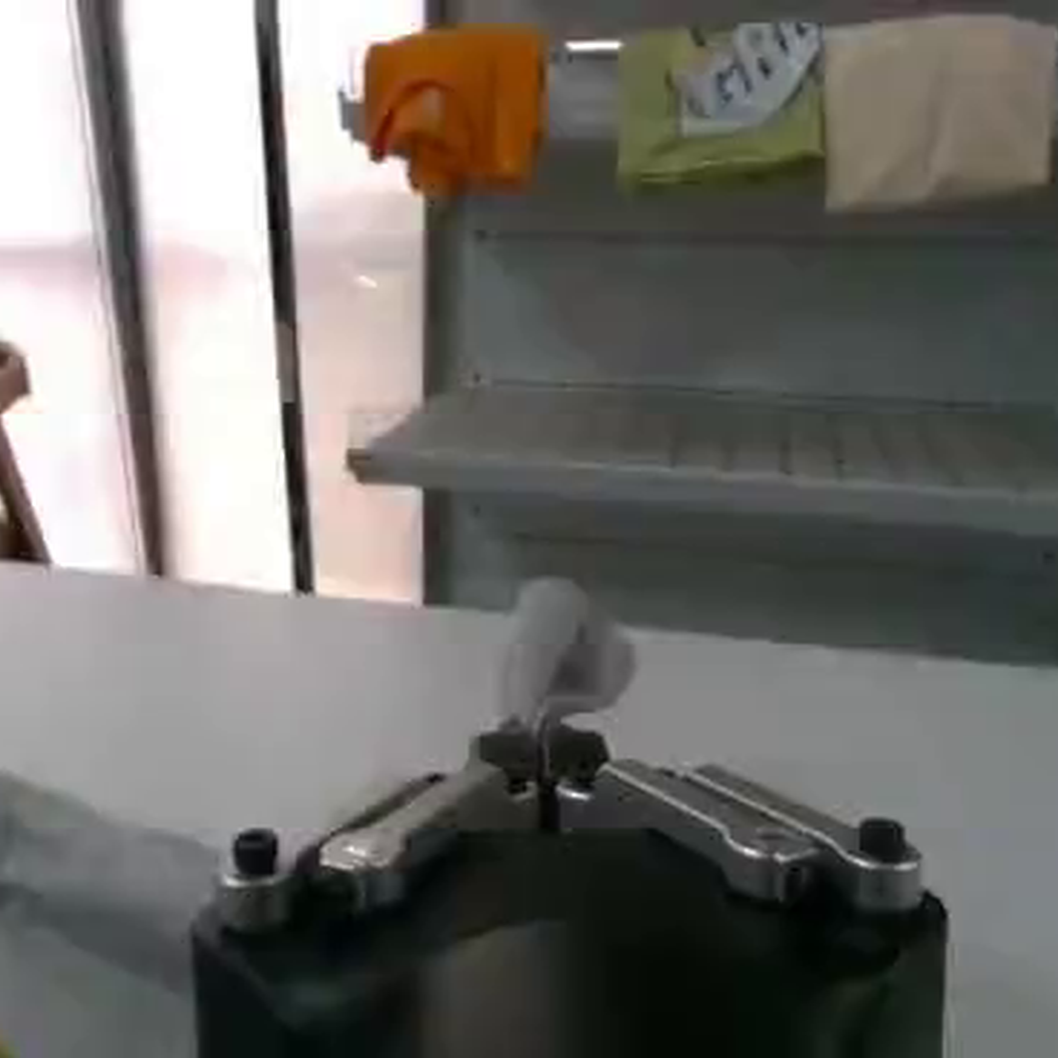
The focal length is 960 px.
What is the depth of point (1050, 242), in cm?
116.6
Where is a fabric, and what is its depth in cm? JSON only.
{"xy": [935, 81], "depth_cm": 83.2}
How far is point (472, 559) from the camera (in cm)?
146.3
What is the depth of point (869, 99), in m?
0.843
